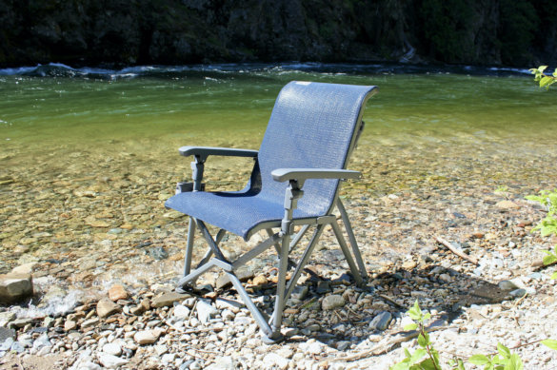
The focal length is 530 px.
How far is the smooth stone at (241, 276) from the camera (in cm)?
320.7
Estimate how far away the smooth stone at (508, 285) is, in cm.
302.1
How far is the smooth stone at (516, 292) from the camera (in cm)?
289.8
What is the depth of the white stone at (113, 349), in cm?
246.1
